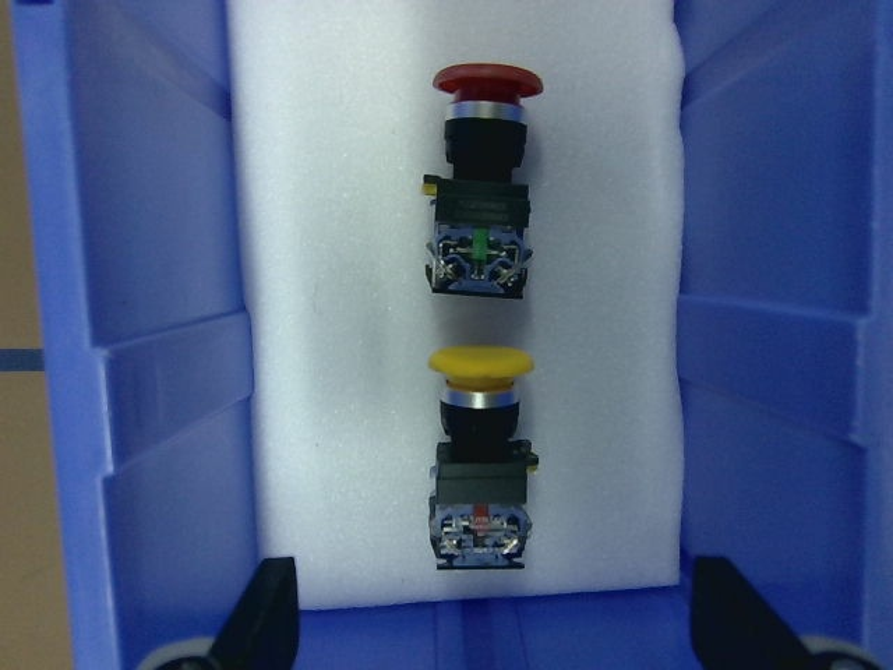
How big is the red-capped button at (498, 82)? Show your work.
True size ≈ 3.6 cm
Opposite edges: (434, 80), (542, 85)
Size in pixels = sqrt((542 - 434)^2 + (85 - 80)^2) = 108 px
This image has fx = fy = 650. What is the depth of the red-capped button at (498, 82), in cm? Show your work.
Depth = focal length * true size / size in pixels = 650 * 3.6 / 108 = 21.7 cm
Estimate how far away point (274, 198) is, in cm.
24.8
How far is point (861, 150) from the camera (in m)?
0.15
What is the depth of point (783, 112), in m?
0.18
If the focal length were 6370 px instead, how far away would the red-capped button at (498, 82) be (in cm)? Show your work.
Depth = focal length * true size / size in pixels = 6370 * 3.6 / 108 = 212.3 cm
